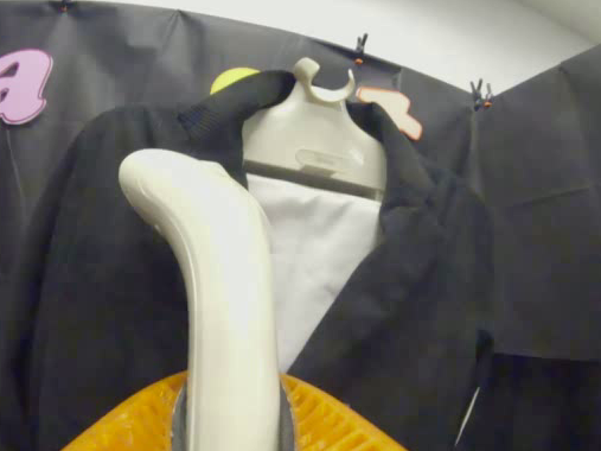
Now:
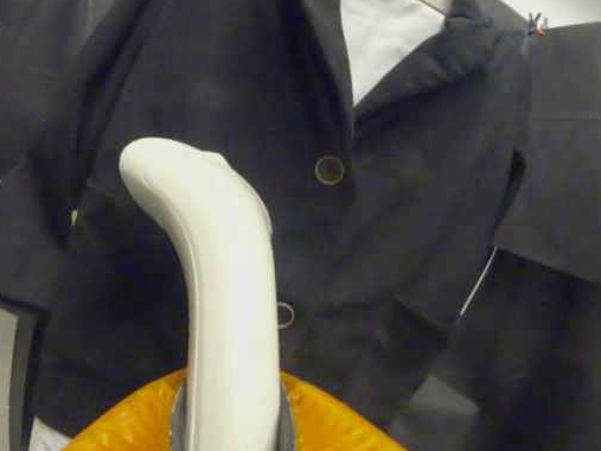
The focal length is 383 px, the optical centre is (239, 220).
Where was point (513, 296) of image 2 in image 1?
[517, 390]
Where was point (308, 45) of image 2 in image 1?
hidden
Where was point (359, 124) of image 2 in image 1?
hidden
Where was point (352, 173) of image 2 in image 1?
out of view
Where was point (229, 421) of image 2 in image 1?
on the gripper
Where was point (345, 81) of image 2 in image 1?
hidden
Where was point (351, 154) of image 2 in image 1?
hidden
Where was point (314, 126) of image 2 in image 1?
hidden
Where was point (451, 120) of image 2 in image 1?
[401, 351]
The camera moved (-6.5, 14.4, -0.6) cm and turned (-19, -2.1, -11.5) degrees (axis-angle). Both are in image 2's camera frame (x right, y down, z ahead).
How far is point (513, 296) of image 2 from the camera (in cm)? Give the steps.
Same point in image 1: (517, 390)
Lens distortion: too large to triangulate
Depth by eye ≈ 70.6 cm
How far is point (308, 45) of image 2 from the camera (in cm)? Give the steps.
Same point in image 1: hidden, so can't triangulate
Depth by eye ≈ 24.3 cm
